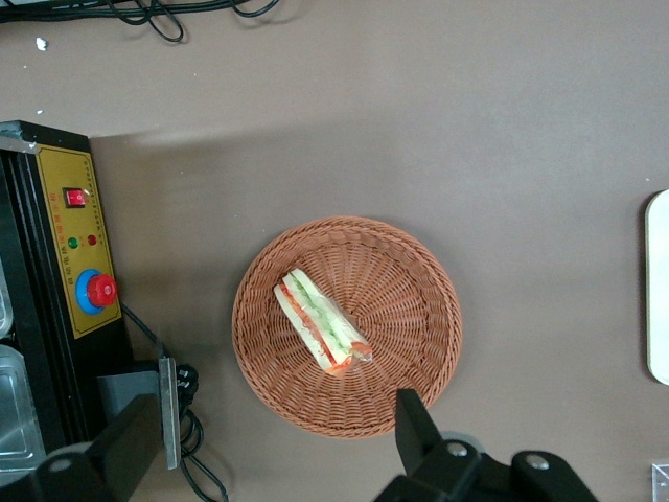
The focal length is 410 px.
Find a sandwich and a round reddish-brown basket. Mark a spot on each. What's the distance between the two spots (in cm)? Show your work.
Sandwich: at (321, 327), depth: about 47.4 cm
Round reddish-brown basket: at (418, 315), depth: about 54.7 cm
Difference in the image plane: about 12.8 cm
Depth difference = 54.7 - 47.4 = 7.3 cm
Distance = sqrt(difference in the image plane^2 + depth difference^2) = sqrt(12.8^2 + 7.3^2) = 14.7 cm
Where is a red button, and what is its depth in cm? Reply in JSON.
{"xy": [102, 291], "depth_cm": 52.9}
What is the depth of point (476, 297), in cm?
55.5
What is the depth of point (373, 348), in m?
0.56
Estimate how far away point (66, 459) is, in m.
0.10
